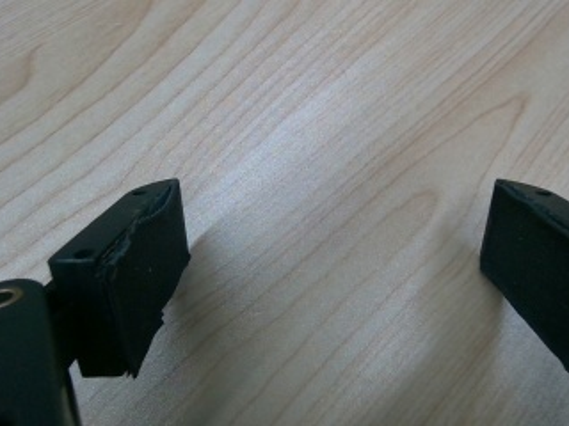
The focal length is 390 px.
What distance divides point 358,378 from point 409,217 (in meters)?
0.044

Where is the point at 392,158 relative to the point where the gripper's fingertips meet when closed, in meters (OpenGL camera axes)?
(0.015, 0.018, -0.002)

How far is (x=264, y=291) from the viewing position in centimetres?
9.9

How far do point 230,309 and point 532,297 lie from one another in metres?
0.068

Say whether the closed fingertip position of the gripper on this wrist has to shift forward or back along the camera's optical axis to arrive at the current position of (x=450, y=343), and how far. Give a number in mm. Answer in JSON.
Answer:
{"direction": "back", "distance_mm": 20}

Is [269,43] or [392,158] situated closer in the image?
[392,158]

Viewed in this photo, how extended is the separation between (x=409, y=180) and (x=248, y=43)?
0.242ft

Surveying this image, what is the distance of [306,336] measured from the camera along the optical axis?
0.307ft

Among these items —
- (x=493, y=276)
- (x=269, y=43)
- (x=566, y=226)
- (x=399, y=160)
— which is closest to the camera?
(x=566, y=226)

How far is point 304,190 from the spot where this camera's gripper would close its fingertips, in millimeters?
14

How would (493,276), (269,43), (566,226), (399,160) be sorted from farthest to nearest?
(269,43)
(399,160)
(493,276)
(566,226)

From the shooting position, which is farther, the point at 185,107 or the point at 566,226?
the point at 185,107

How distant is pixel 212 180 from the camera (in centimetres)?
11.3

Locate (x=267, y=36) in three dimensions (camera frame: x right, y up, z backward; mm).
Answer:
(-6, 62, -136)

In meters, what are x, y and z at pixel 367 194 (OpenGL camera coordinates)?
(0.024, 0.005, -0.108)

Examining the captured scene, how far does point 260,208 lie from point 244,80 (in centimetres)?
4.7

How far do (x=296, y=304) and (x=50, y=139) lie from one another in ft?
0.298

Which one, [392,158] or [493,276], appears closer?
[493,276]

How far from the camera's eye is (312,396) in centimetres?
8.8

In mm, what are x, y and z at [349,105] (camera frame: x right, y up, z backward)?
(21, 34, -121)

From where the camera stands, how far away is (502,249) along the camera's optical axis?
0.272 ft

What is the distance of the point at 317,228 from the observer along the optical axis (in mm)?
105

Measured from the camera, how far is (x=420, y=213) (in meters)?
0.105

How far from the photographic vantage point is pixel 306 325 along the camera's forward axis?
0.311 feet

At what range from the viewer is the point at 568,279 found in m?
0.066

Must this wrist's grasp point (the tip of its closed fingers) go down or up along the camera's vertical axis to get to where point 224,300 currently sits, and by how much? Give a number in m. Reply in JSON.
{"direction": "down", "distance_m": 0.020}
